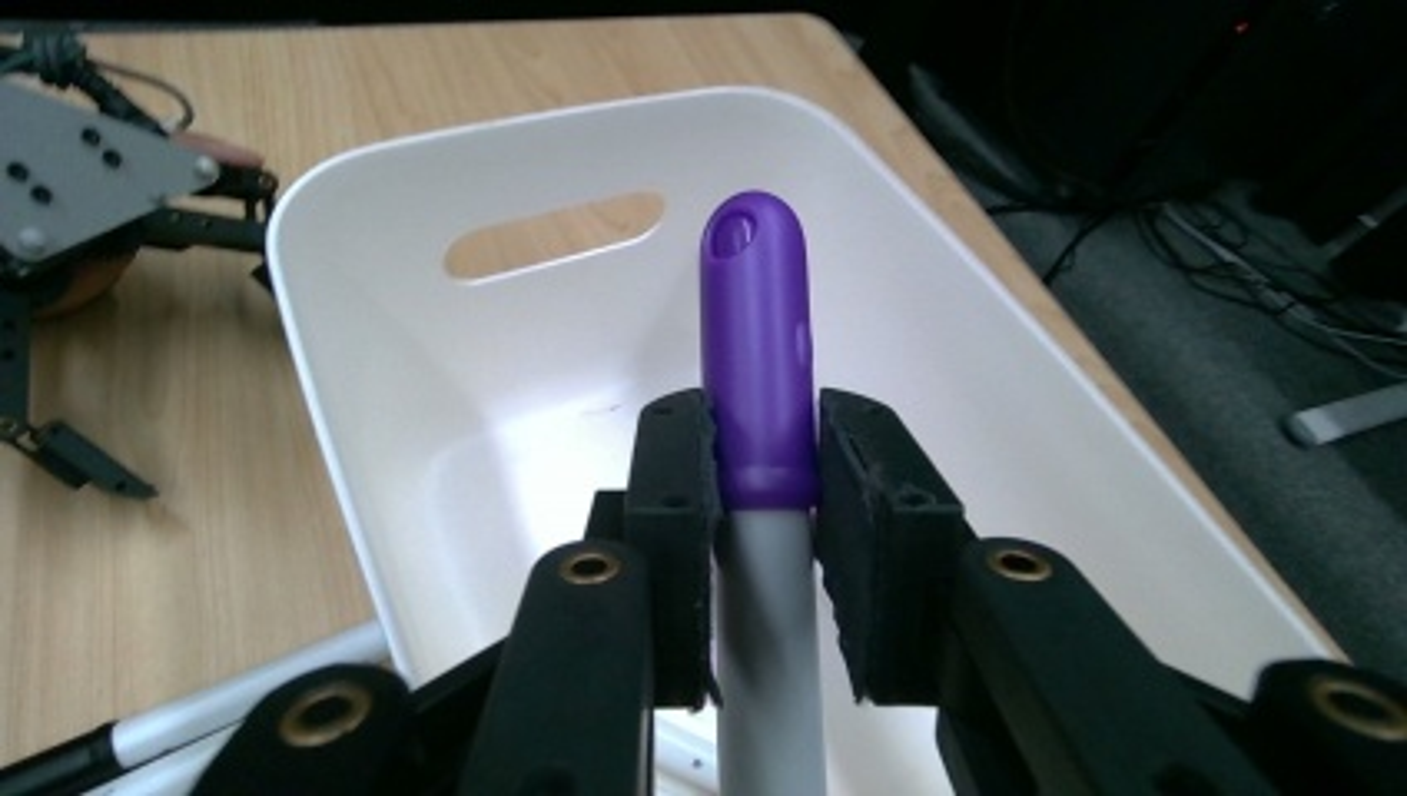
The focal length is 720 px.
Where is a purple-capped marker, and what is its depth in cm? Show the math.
Position in the image: (754, 243)
Edges: (703, 352), (809, 348)
Span in pixels = √((809 − 703)² + (352 − 348)²) = 106 px
Actual span ≈ 1.7 cm
Distance from the camera = focal length × actual span ÷ span in pixels = 720 × 1.7 ÷ 106 = 11.5 cm
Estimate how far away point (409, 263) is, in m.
0.229
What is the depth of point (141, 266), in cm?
33.0
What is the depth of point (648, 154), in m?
0.246
